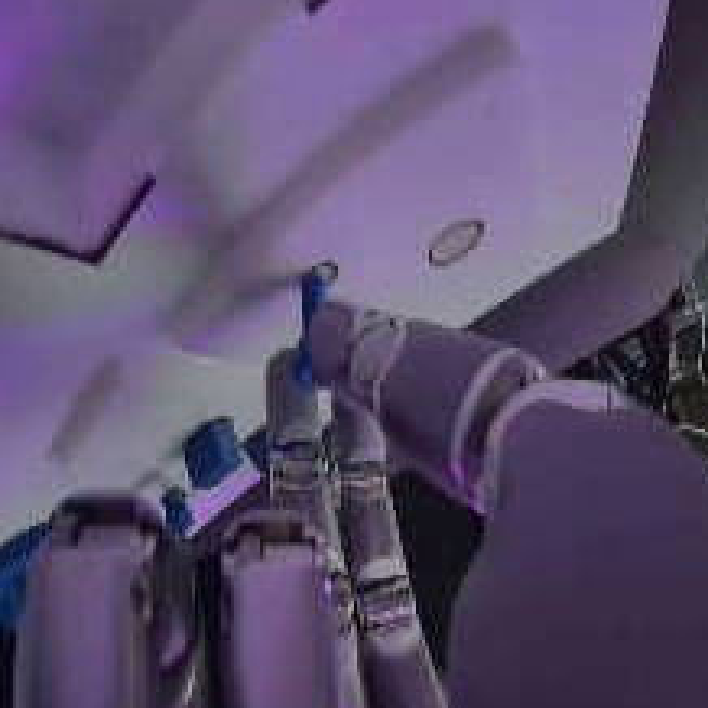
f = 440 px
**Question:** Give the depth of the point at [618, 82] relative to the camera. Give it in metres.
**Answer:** 0.116 metres

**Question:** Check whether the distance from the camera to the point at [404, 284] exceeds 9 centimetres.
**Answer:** yep

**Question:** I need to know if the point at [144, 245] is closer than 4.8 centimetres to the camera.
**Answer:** nope

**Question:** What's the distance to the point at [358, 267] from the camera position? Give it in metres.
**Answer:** 0.142 metres

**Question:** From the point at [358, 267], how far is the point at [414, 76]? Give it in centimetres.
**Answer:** 5.6 centimetres

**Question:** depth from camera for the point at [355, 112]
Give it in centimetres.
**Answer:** 9.6 centimetres

